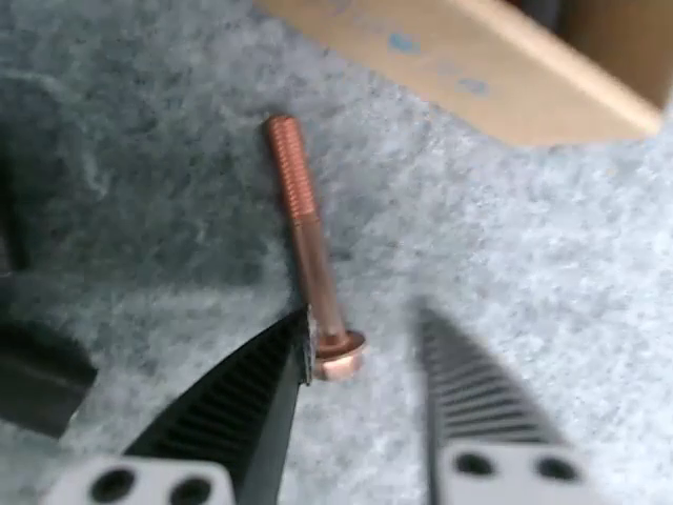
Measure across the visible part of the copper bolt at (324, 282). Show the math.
Real span: about 7.4 cm
Edges: (293, 118), (343, 377)
Apparent span = sqrt((343 - 293)^2 + (377 - 118)^2) = 264 px
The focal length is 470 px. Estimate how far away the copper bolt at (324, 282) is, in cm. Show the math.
Depth = focal length * real span / apparent span = 470 * 7.4 / 264 = 13.2 cm
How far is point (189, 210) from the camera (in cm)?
12.5
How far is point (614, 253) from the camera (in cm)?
18.5
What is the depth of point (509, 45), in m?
0.099
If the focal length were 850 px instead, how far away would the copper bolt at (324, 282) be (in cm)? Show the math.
Depth = focal length * real span / apparent span = 850 * 7.4 / 264 = 23.8 cm
